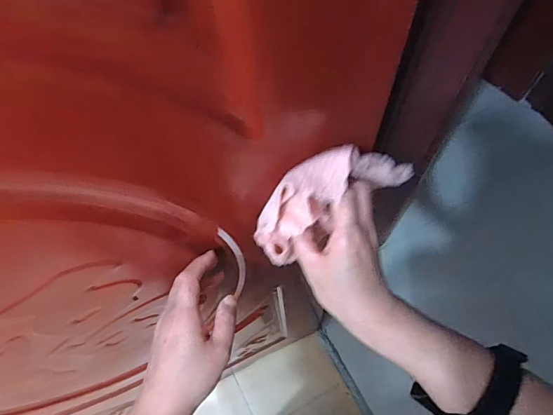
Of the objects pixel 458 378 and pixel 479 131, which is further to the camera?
pixel 479 131

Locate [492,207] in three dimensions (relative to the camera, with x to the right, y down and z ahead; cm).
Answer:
(101.0, -0.2, 192.3)

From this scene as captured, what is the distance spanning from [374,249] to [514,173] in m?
1.72

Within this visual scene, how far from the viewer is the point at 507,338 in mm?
1759

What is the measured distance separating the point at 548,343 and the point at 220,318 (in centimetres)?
179.6

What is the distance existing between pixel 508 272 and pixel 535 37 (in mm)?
995

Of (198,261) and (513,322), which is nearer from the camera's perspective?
(198,261)

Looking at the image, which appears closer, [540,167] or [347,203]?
[347,203]

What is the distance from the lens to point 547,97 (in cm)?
152.2

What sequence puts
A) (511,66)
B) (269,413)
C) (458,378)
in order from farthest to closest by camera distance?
1. (511,66)
2. (269,413)
3. (458,378)

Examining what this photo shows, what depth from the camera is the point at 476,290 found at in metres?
1.88

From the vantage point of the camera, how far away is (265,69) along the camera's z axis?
233 millimetres

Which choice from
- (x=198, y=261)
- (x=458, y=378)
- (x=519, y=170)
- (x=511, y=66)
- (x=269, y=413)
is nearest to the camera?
(x=458, y=378)

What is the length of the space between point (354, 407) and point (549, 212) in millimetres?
1185

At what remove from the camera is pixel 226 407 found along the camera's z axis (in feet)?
4.08

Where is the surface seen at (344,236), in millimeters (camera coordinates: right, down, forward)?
(54, 23, 325)

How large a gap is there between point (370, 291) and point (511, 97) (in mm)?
1641

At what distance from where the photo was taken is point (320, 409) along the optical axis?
1303mm

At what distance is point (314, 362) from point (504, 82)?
1.30 metres

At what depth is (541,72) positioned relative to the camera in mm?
1495

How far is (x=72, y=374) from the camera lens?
0.54 metres

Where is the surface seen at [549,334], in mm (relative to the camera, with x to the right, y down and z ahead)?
(1113, 520, 1677)

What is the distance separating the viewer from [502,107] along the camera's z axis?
1673mm
